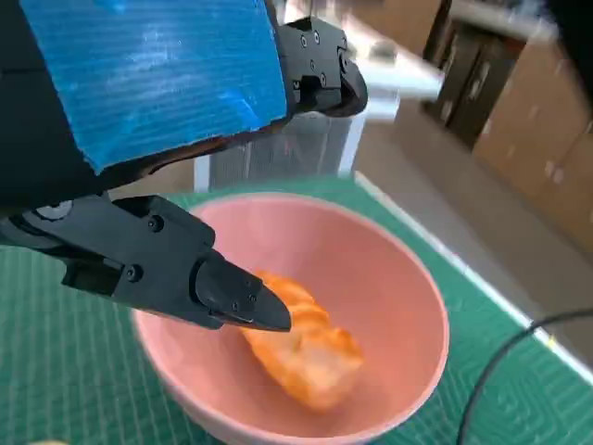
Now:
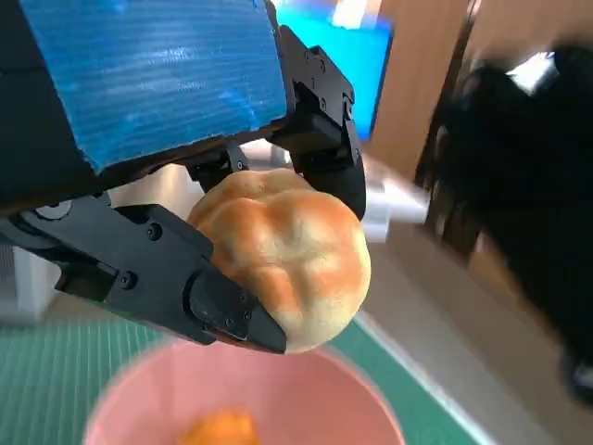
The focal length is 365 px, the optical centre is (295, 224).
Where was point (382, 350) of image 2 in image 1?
[399, 223]
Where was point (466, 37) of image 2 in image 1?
out of view
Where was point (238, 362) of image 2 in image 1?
[266, 230]
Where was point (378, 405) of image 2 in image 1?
[411, 261]
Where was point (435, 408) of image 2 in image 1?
[452, 271]
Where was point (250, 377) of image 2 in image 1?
[279, 244]
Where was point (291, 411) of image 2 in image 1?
[321, 272]
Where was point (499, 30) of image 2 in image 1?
out of view
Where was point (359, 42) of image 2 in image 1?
out of view
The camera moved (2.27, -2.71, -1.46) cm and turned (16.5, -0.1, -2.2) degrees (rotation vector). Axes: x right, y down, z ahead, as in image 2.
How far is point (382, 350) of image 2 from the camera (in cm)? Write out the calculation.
Same point in image 1: (399, 223)
Lens distortion: small
Without the rotation = (399, 223) rotated by (-16.5, 0.1, 2.2) degrees = (402, 335)
Parallax in x = 402 - 382 = 20 px
Pixels from centre = 402 - 295 = 107 px
Depth = (focal length · move right - pixels from centre · move ahead) / parallax = (365 · 2.27 - 107 · (-1.46)) / 20 = (828.55 - (-156.22)) / 20 = 984.77 / 20 = 49.2 cm
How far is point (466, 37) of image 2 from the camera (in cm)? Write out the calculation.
Same point in image 1: out of view, so can't triangulate
Depth ≈ 247.0 cm
